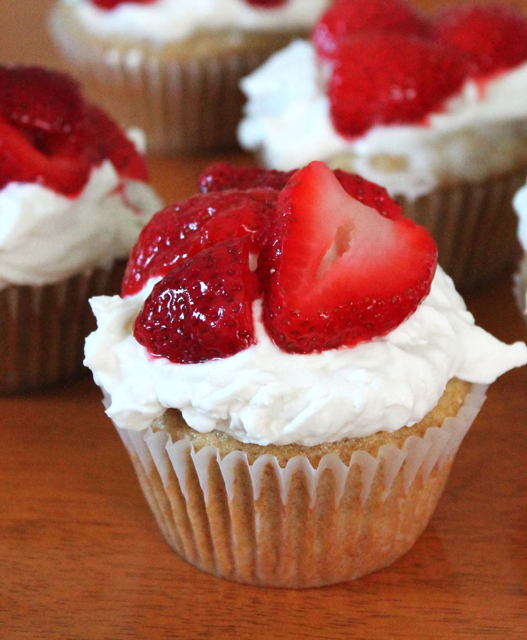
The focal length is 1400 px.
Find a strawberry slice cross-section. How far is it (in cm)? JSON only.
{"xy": [339, 267], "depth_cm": 25.0}
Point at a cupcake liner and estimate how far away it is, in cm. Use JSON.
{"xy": [297, 505], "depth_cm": 26.6}
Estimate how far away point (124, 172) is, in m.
0.333
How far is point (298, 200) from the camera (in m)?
0.255
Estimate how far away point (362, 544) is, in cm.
27.4
